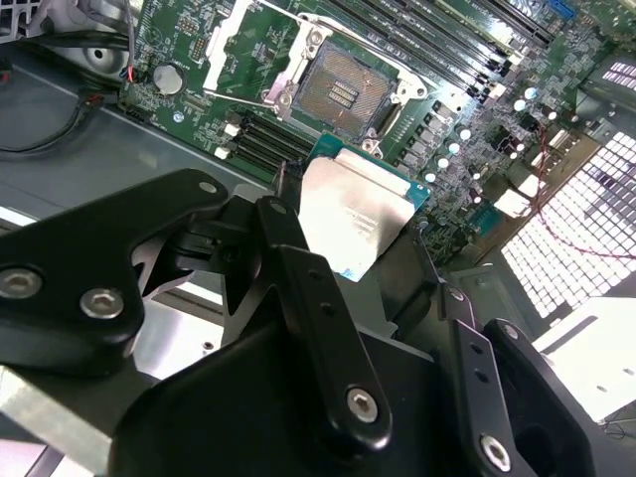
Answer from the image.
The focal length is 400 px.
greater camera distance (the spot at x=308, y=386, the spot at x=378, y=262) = spot at x=378, y=262
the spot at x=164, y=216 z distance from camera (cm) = 8.9
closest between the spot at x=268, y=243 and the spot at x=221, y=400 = spot at x=221, y=400
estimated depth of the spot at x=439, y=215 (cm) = 33.6
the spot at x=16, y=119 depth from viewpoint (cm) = 23.0
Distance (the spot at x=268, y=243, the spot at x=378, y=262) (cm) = 7.8
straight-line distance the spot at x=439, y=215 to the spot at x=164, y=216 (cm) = 28.4
